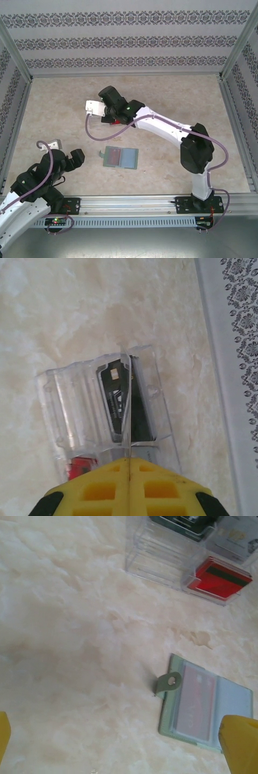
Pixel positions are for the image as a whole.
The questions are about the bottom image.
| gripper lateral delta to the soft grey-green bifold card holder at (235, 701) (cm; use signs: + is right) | 17 |
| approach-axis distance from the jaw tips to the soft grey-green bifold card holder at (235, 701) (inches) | 7 |
